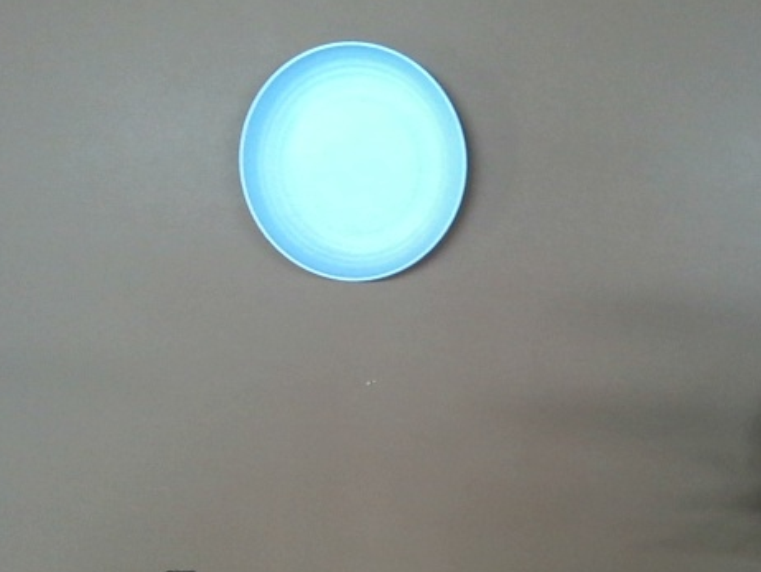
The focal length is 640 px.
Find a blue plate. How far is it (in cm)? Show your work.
Pixel: (353, 142)
Edges: (270, 78), (435, 244)
Span in pixels = √((435 − 270)² + (244 − 78)²) = 234 px
Actual span ≈ 20.0 cm
Distance from the camera = focal length × actual span ÷ span in pixels = 640 × 20.0 ÷ 234 = 54.7 cm
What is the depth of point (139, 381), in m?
0.65
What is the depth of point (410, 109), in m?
0.56
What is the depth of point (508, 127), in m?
0.56
